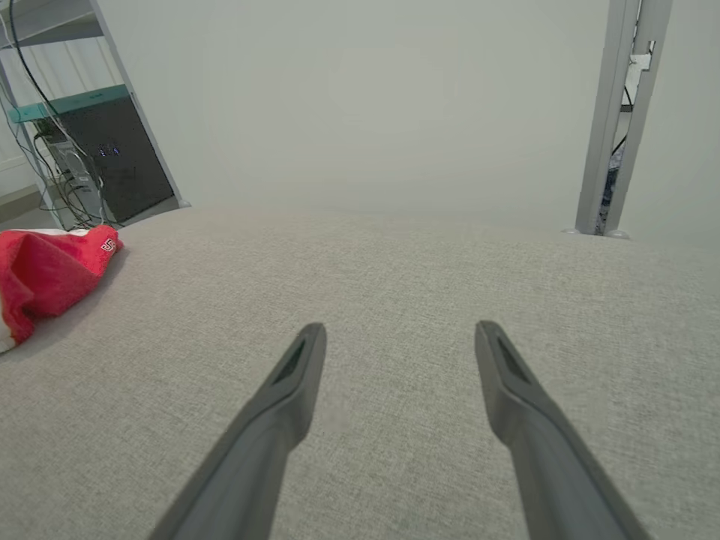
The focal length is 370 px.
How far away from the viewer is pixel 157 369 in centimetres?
25.3

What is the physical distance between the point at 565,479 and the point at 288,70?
712 mm

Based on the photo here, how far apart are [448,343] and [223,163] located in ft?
2.496

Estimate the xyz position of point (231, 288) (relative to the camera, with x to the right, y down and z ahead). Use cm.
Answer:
(-10.8, 1.6, 32.5)

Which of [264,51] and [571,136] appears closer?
[571,136]

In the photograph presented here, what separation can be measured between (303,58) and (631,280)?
0.590 metres

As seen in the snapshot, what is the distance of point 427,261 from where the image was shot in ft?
1.016

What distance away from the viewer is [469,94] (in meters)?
0.527

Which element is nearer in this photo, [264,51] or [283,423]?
[283,423]

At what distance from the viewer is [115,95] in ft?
4.395

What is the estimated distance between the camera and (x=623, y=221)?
523mm

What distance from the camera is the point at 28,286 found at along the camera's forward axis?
30.2 cm

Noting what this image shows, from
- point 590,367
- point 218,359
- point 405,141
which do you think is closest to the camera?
point 590,367

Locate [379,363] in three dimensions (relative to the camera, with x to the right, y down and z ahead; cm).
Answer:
(1.2, 5.5, 21.6)

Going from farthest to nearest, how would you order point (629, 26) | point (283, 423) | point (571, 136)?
point (571, 136) > point (629, 26) > point (283, 423)

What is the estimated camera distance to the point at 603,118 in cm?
46.4

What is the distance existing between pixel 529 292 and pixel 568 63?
380mm

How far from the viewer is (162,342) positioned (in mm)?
276

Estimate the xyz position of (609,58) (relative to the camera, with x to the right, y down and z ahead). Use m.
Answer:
(0.311, -0.266, 0.426)

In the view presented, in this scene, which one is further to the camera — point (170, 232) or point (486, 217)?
point (486, 217)

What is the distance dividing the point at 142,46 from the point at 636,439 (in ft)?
3.167

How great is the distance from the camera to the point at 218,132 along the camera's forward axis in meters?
0.792

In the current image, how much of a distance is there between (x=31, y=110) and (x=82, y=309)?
1218 millimetres
